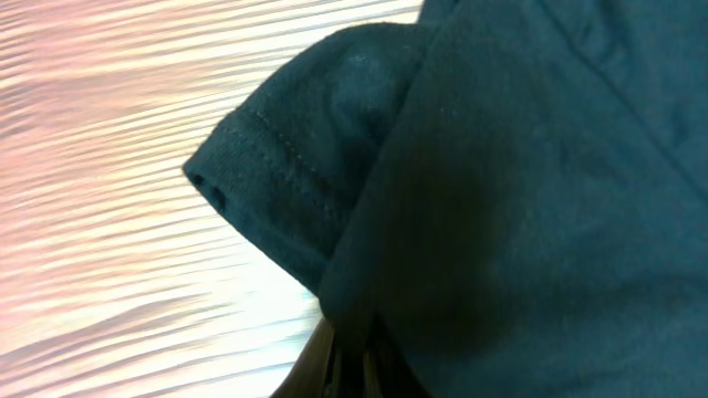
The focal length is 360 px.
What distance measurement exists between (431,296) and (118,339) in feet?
0.428

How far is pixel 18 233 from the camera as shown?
0.152 meters

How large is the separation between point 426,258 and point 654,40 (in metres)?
0.112

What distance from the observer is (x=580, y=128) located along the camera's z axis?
0.129 m

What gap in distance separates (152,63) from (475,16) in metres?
0.128

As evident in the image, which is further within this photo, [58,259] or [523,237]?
[58,259]

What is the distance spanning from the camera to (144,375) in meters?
0.148

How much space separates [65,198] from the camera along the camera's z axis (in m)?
0.150

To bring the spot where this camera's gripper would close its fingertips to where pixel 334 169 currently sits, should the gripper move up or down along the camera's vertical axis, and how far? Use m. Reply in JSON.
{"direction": "up", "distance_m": 0.045}

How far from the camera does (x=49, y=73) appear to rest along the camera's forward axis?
0.150 m

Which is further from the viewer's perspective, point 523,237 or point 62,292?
point 62,292

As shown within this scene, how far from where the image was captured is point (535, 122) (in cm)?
13.0

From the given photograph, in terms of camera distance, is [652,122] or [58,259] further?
[58,259]

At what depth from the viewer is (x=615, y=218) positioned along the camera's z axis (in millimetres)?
128

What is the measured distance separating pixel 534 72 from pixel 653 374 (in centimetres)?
11.7

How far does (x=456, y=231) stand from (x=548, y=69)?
0.067m

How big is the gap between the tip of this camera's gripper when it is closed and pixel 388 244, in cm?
4.3

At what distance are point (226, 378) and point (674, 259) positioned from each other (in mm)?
175

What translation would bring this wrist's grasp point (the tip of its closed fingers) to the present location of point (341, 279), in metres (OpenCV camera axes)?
(-0.003, -0.005, 0.035)

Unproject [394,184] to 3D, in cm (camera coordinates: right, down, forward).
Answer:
(1.6, -0.5, 13.3)

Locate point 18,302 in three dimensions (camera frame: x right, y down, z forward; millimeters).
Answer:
(-143, 45, 153)

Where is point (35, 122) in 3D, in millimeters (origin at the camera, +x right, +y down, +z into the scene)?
(-133, -32, 151)

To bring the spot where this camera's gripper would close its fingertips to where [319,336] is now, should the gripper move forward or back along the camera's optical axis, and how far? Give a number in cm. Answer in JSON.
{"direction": "back", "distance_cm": 2.0}

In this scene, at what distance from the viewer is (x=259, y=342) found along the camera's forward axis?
5.64 inches

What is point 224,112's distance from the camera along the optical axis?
0.469 ft
